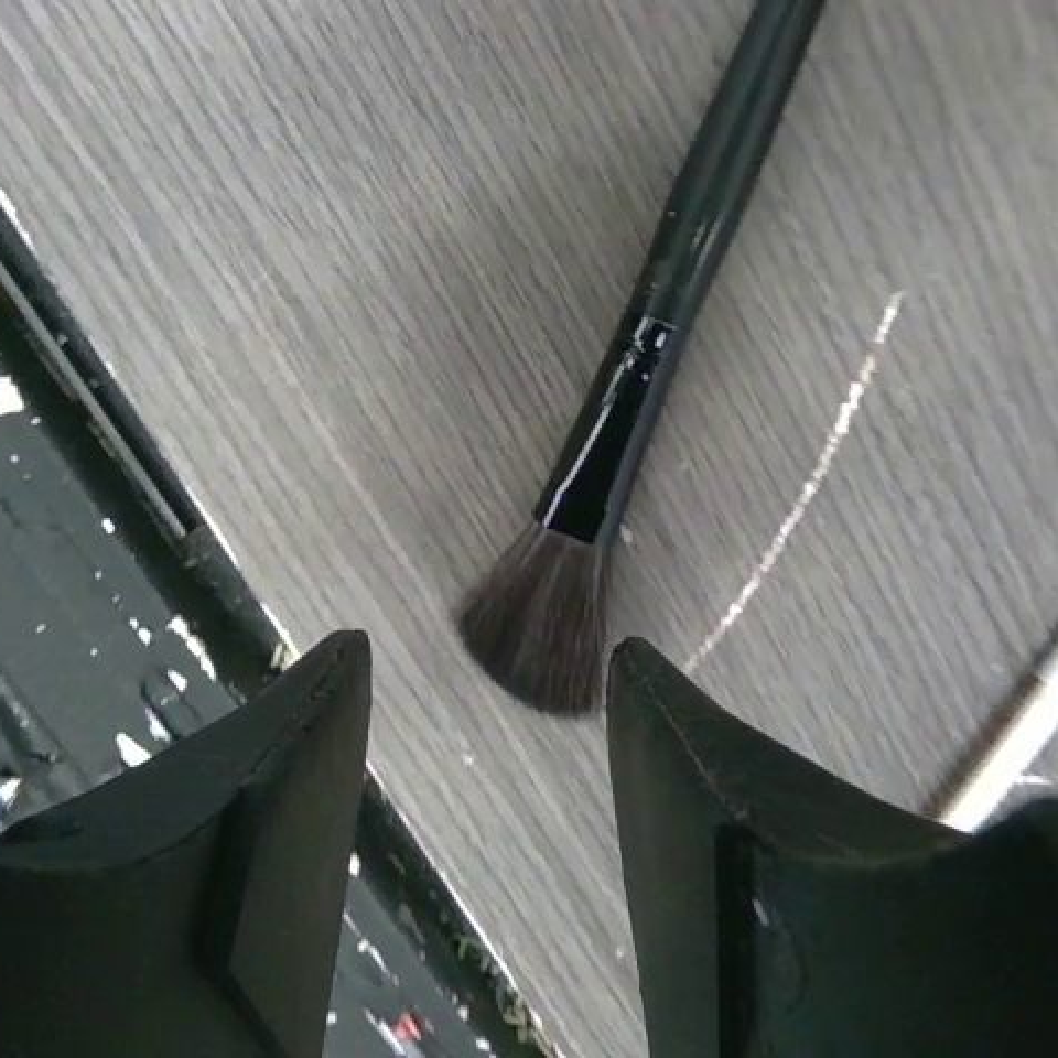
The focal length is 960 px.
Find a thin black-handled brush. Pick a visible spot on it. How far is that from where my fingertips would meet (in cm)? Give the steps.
Where the fingertips would meet: pixel (482, 657), depth ≈ 14.9 cm
Thin black-handled brush: pixel (536, 600), depth ≈ 17.3 cm
Ahead = object depth − fingertip depth = 17.3 − 14.9 = 2.4 cm
Right of the fingertips ≈ 0.9 cm
Down from the fingertips ≈ -0.7 cm
Straight-line distance = √(ahead² + right² + down²) = √(2.4² + 0.9² + (-0.7)²) = 2.7 cm
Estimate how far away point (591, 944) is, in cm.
20.2
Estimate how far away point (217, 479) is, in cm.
17.5
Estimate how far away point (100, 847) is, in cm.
6.7
